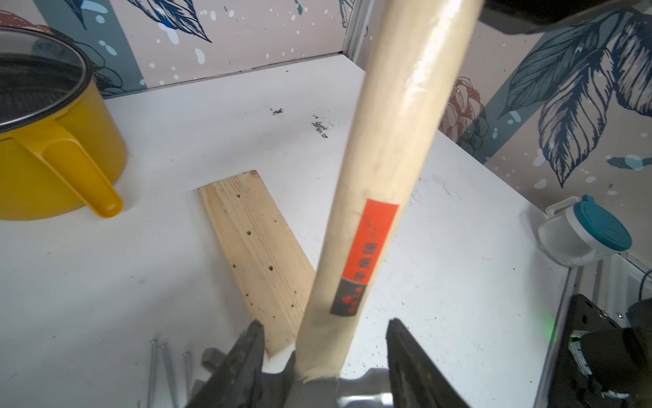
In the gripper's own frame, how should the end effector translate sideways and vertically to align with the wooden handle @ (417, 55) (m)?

right: 0.031 / up: 0.093

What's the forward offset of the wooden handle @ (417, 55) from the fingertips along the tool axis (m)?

0.025

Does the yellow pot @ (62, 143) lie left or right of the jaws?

left

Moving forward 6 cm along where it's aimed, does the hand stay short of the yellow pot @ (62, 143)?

yes

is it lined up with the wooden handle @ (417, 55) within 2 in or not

no

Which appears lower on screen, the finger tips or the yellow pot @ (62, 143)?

the finger tips

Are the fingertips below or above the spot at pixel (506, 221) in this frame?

below

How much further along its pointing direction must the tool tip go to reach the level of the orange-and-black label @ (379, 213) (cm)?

2.0

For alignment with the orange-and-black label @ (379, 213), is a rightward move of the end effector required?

yes

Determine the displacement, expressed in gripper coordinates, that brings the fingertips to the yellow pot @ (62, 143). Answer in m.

left: 0.228 / up: 0.039 / forward: 0.136

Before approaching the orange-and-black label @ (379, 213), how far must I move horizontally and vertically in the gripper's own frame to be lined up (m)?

right: 0.022 / up: 0.041

